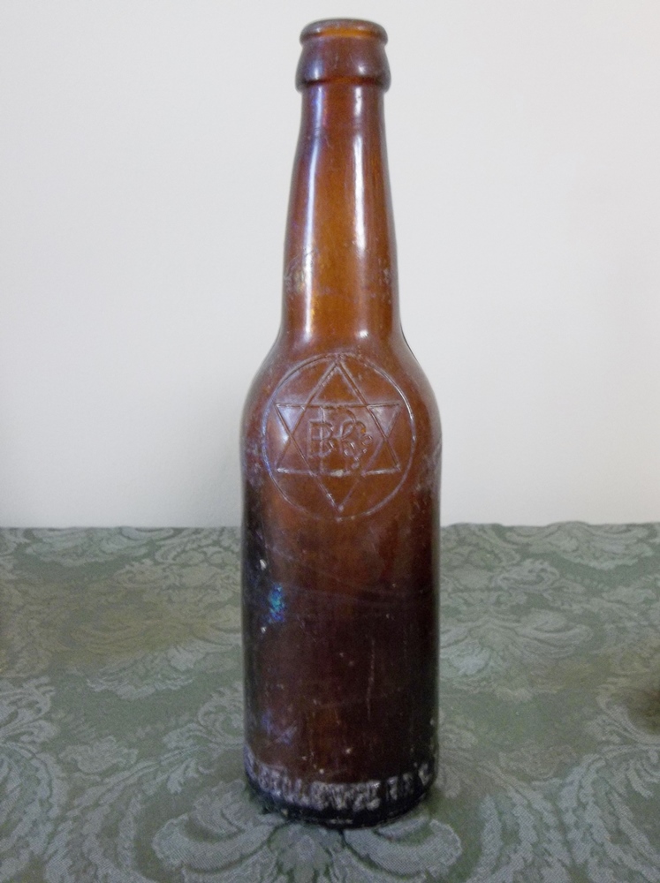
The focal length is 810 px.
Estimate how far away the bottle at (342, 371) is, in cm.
26.0
